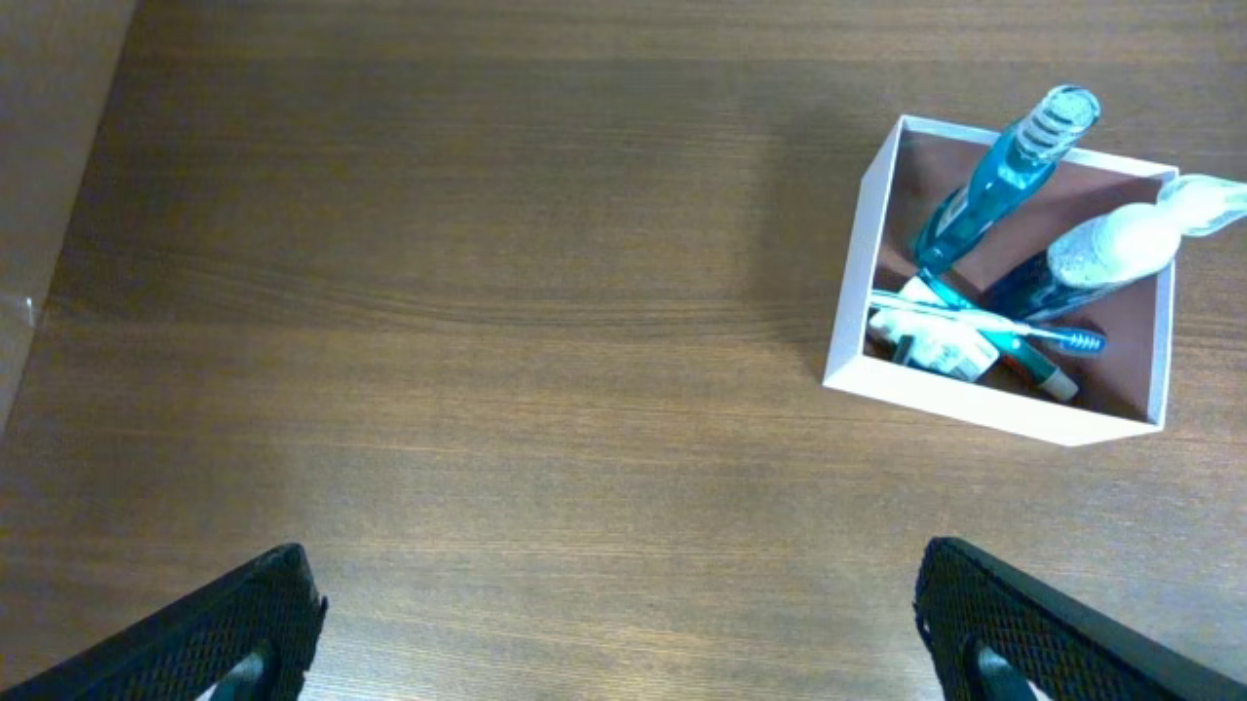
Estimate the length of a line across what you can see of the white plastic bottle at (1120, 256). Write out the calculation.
Physical span ~ 4.6 cm
Endpoints: (1101, 216), (1132, 281)
Apparent span = sqrt((1132 - 1101)**2 + (281 - 216)**2) = 72 px
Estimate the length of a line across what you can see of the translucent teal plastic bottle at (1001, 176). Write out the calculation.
Physical span ~ 3.6 cm
Endpoints: (983, 161), (1026, 197)
Apparent span = sqrt((1026 - 983)**2 + (197 - 161)**2) = 56 px
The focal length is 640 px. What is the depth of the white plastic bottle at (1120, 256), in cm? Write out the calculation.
Depth = focal length * physical span / apparent span = 640 * 4.6 / 72 = 40.9 cm
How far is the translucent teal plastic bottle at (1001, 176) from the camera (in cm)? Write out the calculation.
Depth = focal length * physical span / apparent span = 640 * 3.6 / 56 = 41.1 cm
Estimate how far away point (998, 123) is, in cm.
55.8
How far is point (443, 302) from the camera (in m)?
0.541
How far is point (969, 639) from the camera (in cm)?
8.4
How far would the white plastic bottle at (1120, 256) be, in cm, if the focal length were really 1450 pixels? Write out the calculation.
Depth = focal length * physical span / apparent span = 1450 * 4.6 / 72 = 92.6 cm
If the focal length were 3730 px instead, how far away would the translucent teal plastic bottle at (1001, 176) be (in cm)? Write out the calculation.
Depth = focal length * physical span / apparent span = 3730 * 3.6 / 56 = 239.8 cm
